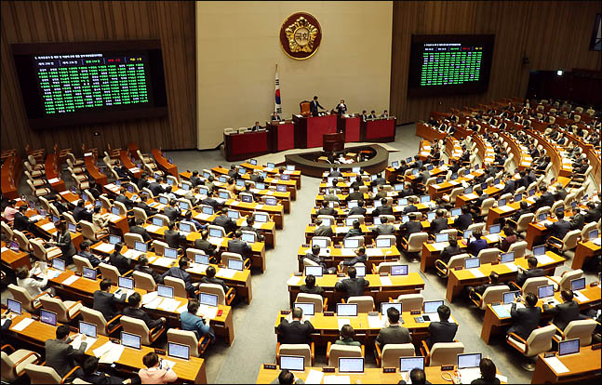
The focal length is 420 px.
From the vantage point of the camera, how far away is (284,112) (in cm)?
1911

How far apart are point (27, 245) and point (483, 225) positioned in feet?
32.4

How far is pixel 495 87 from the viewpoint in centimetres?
2428

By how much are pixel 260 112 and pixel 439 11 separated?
35.2 ft

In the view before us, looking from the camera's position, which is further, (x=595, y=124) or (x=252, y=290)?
(x=595, y=124)

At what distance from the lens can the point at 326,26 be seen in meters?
18.4

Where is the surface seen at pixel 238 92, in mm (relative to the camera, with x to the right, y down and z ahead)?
(-2680, -4301, 18062)

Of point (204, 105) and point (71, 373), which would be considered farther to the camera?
point (204, 105)

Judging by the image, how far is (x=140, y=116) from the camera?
1702 cm

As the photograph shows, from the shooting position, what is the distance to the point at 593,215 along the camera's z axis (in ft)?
31.2

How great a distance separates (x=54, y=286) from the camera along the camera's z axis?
24.6ft

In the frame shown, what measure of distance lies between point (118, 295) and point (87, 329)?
0.85m

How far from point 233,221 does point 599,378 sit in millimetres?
7188

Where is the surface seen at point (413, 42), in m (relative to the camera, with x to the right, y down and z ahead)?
(5.55, -7.41, 20.70)

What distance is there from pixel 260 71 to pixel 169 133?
4.75 metres

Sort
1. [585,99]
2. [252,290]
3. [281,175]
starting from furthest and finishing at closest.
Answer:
[585,99] > [281,175] > [252,290]

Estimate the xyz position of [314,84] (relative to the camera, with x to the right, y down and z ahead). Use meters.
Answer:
(0.59, -4.94, 19.14)

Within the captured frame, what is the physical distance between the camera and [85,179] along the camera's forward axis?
13.7 m

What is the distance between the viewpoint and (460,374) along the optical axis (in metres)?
5.29

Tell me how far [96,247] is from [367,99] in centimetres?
1491

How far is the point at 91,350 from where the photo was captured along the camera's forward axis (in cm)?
577

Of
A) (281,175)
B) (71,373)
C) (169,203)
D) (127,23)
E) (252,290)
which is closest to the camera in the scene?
(71,373)
